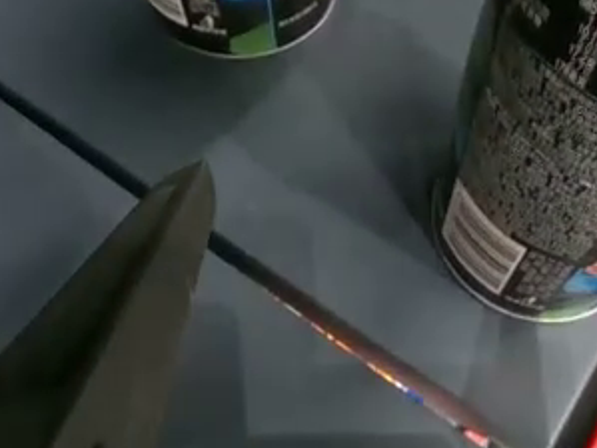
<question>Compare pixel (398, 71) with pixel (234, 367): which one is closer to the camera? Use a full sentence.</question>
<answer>Of the two, pixel (398, 71) and pixel (234, 367), the one nearest the camera is pixel (234, 367).</answer>
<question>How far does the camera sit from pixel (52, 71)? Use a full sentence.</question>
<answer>The z-distance from the camera to pixel (52, 71) is 240 mm.</answer>
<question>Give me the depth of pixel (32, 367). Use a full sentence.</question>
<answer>Along the camera's viewing axis, pixel (32, 367) is 85 mm out.</answer>
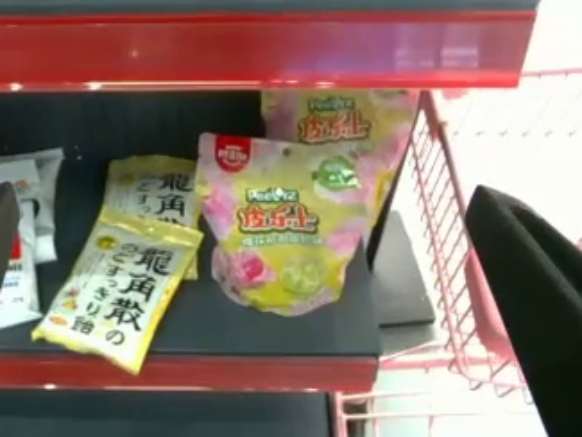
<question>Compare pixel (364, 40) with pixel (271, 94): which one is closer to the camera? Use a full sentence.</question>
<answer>Of the two, pixel (364, 40) and pixel (271, 94), the one nearest the camera is pixel (364, 40).</answer>
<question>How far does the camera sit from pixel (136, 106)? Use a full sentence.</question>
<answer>The z-distance from the camera to pixel (136, 106) is 739 mm.</answer>
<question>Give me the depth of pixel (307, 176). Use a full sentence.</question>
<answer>Along the camera's viewing axis, pixel (307, 176) is 573 mm out.</answer>
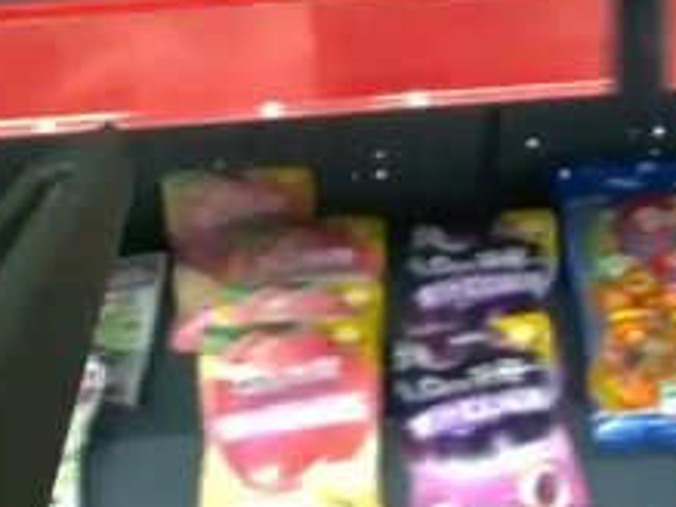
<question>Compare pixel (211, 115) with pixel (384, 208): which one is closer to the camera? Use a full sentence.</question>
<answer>Of the two, pixel (211, 115) and pixel (384, 208), the one nearest the camera is pixel (211, 115).</answer>
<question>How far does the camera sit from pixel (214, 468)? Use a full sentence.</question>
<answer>The z-distance from the camera to pixel (214, 468) is 656 mm.</answer>
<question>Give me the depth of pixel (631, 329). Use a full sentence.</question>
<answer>Along the camera's viewing axis, pixel (631, 329) is 665 mm out.</answer>
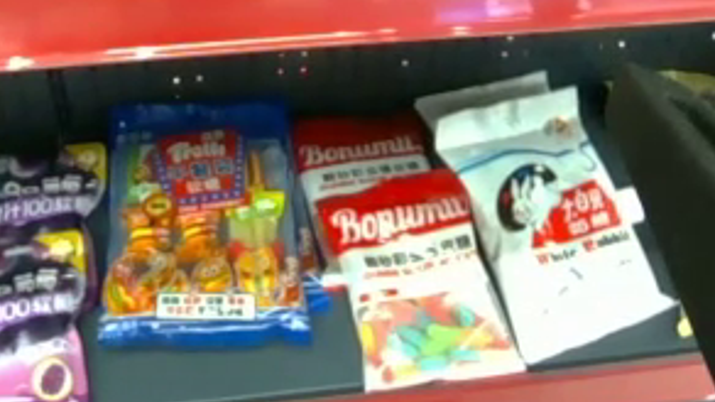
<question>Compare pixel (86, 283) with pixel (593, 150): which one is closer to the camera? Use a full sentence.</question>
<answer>Of the two, pixel (86, 283) and pixel (593, 150), the one nearest the camera is pixel (86, 283).</answer>
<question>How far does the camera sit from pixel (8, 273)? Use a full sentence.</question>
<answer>The z-distance from the camera to pixel (8, 273) is 637 mm.</answer>
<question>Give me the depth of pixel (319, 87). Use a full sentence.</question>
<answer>Along the camera's viewing axis, pixel (319, 87) is 773 mm out.</answer>
